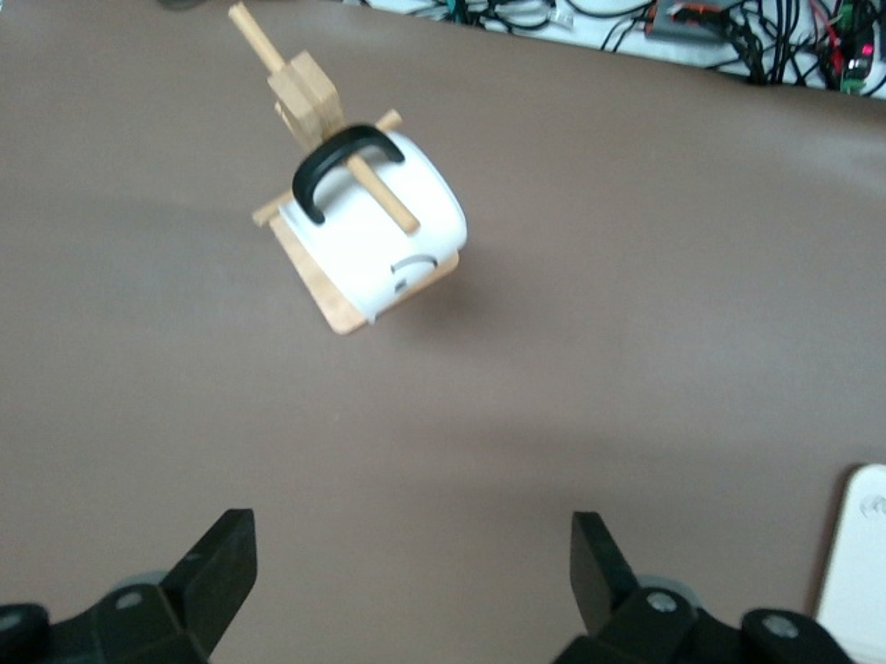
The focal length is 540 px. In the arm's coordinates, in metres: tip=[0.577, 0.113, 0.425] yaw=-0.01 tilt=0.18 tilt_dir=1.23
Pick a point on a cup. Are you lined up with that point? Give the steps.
Cup: pixel (381, 228)
Going straight down, the gripper lands at: (417, 426)
Offset right in the picture ~ -0.017 m
Offset up in the picture ~ 0.136 m
Picture right, in the arm's axes = (cos(yaw), sin(yaw)) = (cos(-0.01), sin(-0.01)) = (1.000, -0.010)
Picture up, in the arm's axes = (-sin(yaw), cos(yaw)) = (0.010, 1.000)
Move = offset right * picture right + offset up * picture up = -0.017 * (1.000, -0.010) + 0.136 * (0.010, 1.000) = (-0.016, 0.136) m
New position = tip + move = (0.577, 0.113) + (-0.016, 0.136) = (0.561, 0.249) m
Distance to move = sqrt((-0.016)**2 + 0.136**2) = 0.137 m
Lined up (within 0.02 m)? 0.137 >= 0.02, so no
